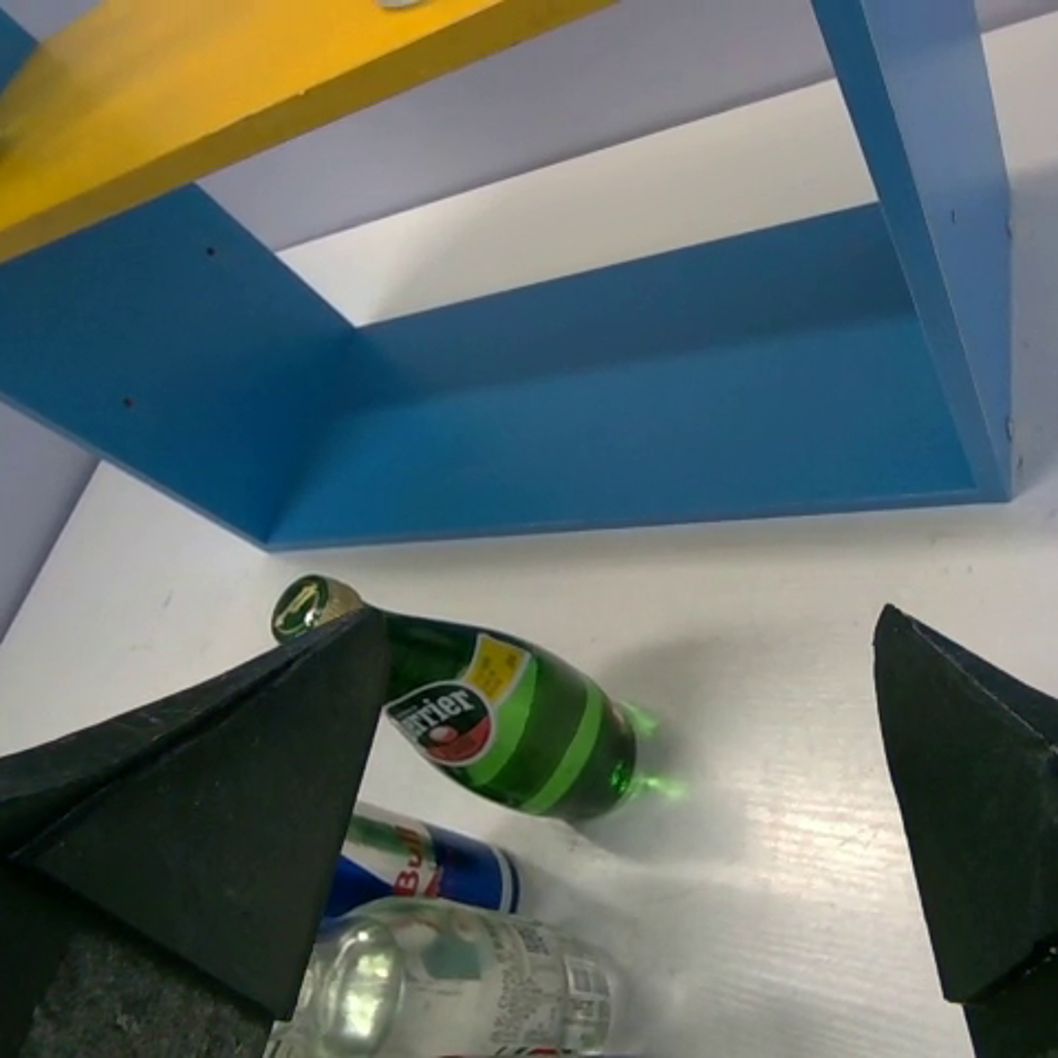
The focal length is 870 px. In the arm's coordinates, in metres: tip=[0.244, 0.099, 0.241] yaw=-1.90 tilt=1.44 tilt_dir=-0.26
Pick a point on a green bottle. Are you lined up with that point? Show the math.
Green bottle: at (494, 710)
Spot straight below the gripper: (943, 866)
Offset right in the picture ≈ -0.135 m
Offset up in the picture ≈ 0.050 m
Picture right, in the arm's axes = (cos(yaw), sin(yaw)) = (cos(-1.90), sin(-1.90)) = (-0.323, -0.946)
Picture up, in the arm's axes = (-sin(yaw), cos(yaw)) = (0.946, -0.323)
Move = offset right · picture right + offset up · picture up = -0.135 · (-0.323, -0.946) + 0.050 · (0.946, -0.323) = (0.091, 0.112) m
Target = tip + move = (0.244, 0.099) + (0.091, 0.112) = (0.335, 0.211) m
Length of the move = √(0.091² + 0.112²) = 0.144 m
Lined up (within 0.02 m)? 0.144 ≥ 0.02, so no
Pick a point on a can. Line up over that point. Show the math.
Can: at (391, 854)
Spot straight below the gripper: (943, 866)
Offset right in the picture ≈ -0.190 m
Offset up in the picture ≈ 0.004 m
Picture right, in the arm's axes = (cos(yaw), sin(yaw)) = (cos(-1.90), sin(-1.90)) = (-0.323, -0.946)
Picture up, in the arm's axes = (-sin(yaw), cos(yaw)) = (0.946, -0.323)
Move = offset right · picture right + offset up · picture up = -0.190 · (-0.323, -0.946) + 0.004 · (0.946, -0.323) = (0.065, 0.178) m
Target = tip + move = (0.244, 0.099) + (0.065, 0.178) = (0.309, 0.277) m
Length of the move = √(0.065² + 0.178²) = 0.189 m
Lined up already (within 0.02 m)? 0.189 ≥ 0.02, so no
